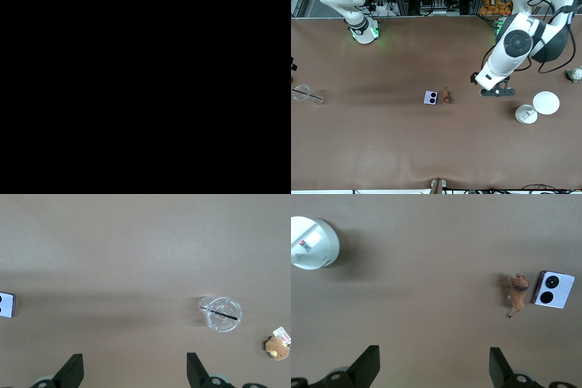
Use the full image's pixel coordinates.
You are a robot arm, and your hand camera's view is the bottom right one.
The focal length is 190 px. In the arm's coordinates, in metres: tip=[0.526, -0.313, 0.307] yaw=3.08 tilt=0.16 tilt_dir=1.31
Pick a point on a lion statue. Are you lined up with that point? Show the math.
Lion statue: at (518, 293)
Going straight down, the gripper lands at: (446, 282)
Error right in the picture ≈ 0.160 m
Error up in the picture ≈ -0.016 m
Picture right, in the arm's axes = (cos(yaw), sin(yaw)) = (cos(3.08), sin(3.08)) = (-0.998, 0.062)
Picture up, in the arm's axes = (-sin(yaw), cos(yaw)) = (-0.062, -0.998)
Move = error right × picture right + error up × picture up = 0.160 × (-0.998, 0.062) + (-0.016) × (-0.062, -0.998) = (-0.159, 0.026) m
Goal = tip + move = (0.526, -0.313) + (-0.159, 0.026) = (0.367, -0.287) m
Length of the move = √((-0.159)² + 0.026²) = 0.161 m
Lined up (within 0.02 m)? 0.161 ≥ 0.02, so no
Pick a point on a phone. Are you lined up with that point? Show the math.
Phone: at (553, 290)
Going straight down, the gripper lands at: (446, 282)
Error right in the picture ≈ 0.257 m
Error up in the picture ≈ -0.018 m
Picture right, in the arm's axes = (cos(yaw), sin(yaw)) = (cos(3.08), sin(3.08)) = (-0.998, 0.062)
Picture up, in the arm's axes = (-sin(yaw), cos(yaw)) = (-0.062, -0.998)
Move = error right × picture right + error up × picture up = 0.257 × (-0.998, 0.062) + (-0.018) × (-0.062, -0.998) = (-0.255, 0.034) m
Goal = tip + move = (0.526, -0.313) + (-0.255, 0.034) = (0.271, -0.279) m
Length of the move = √((-0.255)² + 0.034²) = 0.257 m
Lined up (within 0.02 m)? 0.257 ≥ 0.02, so no
